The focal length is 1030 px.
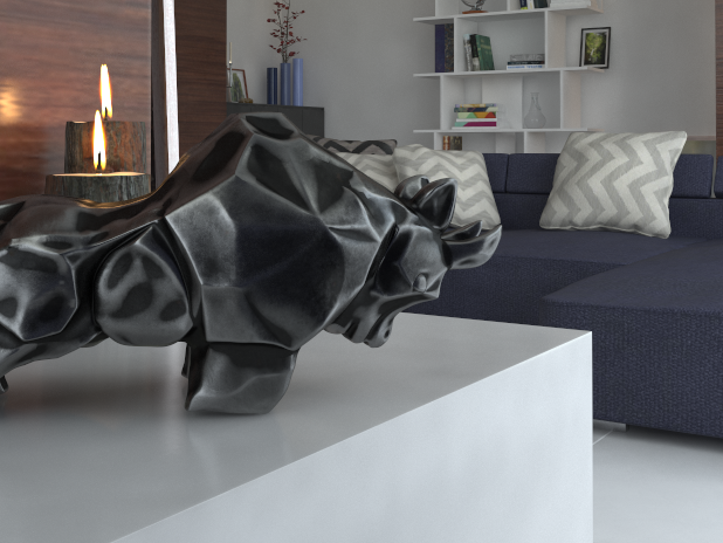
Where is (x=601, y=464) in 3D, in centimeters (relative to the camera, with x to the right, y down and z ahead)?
(48, 38, 215)

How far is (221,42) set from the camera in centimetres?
617

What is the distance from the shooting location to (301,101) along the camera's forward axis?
7.24 metres

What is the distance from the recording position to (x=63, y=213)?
1.64ft

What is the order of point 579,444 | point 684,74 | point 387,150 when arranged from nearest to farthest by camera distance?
point 579,444 < point 387,150 < point 684,74

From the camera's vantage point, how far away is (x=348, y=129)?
7181 mm

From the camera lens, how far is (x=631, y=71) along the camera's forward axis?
609 centimetres

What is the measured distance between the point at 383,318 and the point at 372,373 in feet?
0.22

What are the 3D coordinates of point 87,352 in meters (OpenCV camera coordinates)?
(-0.18, 0.05, 0.67)

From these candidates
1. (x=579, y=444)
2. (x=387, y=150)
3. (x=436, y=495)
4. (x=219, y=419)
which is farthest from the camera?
(x=387, y=150)

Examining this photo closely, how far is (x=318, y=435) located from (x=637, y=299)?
199 cm

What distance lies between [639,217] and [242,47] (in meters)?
4.02

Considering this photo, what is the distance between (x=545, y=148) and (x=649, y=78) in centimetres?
77

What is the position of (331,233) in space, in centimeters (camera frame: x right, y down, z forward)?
(-1, -2, 49)

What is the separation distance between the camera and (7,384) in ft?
1.85

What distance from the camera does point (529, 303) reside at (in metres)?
3.30

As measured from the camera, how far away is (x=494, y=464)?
62 cm

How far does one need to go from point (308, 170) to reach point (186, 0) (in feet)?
18.6

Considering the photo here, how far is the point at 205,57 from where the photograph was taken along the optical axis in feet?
19.9

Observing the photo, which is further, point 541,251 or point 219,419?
point 541,251

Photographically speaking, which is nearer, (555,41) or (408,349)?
(408,349)

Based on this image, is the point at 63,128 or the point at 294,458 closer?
the point at 294,458

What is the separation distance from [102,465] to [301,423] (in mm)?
103
